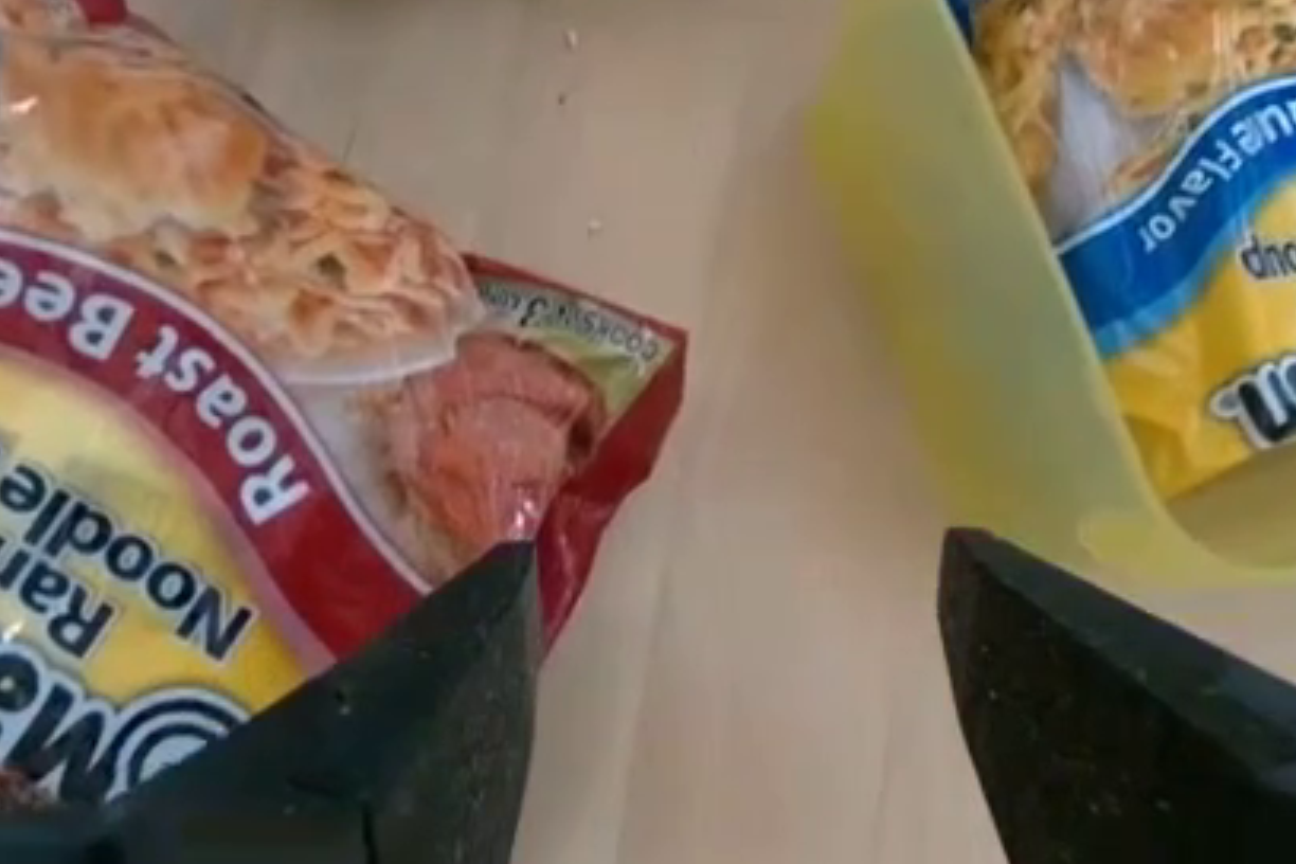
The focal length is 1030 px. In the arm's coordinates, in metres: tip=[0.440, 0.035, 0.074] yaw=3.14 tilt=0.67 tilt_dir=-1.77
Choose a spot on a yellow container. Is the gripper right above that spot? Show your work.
Yellow container: at (989, 265)
Spot straight below the gripper: (625, 654)
Gap right in the image ≈ 0.049 m
Gap up in the image ≈ 0.056 m
Image right, in the arm's axes = (cos(yaw), sin(yaw)) = (cos(3.14), sin(3.14)) = (-1.000, 0.002)
Image up, in the arm's axes = (-sin(yaw), cos(yaw)) = (-0.002, -1.000)
Move = gap right × image right + gap up × image up = 0.049 × (-1.000, 0.002) + 0.056 × (-0.002, -1.000) = (-0.049, -0.056) m
Target = tip + move = (0.440, 0.035) + (-0.049, -0.056) = (0.391, -0.021) m
Distance to move = √((-0.049)² + (-0.056)²) = 0.074 m
Lined up (within 0.02 m)? 0.074 ≥ 0.02, so no
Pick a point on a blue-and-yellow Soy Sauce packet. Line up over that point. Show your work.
Blue-and-yellow Soy Sauce packet: at (1291, 230)
Spot straight below the gripper: (625, 654)
Gap right in the image ≈ 0.116 m
Gap up in the image ≈ 0.073 m
Image right, in the arm's axes = (cos(yaw), sin(yaw)) = (cos(3.14), sin(3.14)) = (-1.000, 0.002)
Image up, in the arm's axes = (-sin(yaw), cos(yaw)) = (-0.002, -1.000)
Move = gap right × image right + gap up × image up = 0.116 × (-1.000, 0.002) + 0.073 × (-0.002, -1.000) = (-0.116, -0.073) m
Target = tip + move = (0.440, 0.035) + (-0.116, -0.073) = (0.324, -0.038) m
Distance to move = √((-0.116)² + (-0.073)²) = 0.137 m
Lined up before the move (within 0.02 m)? 0.137 ≥ 0.02, so no
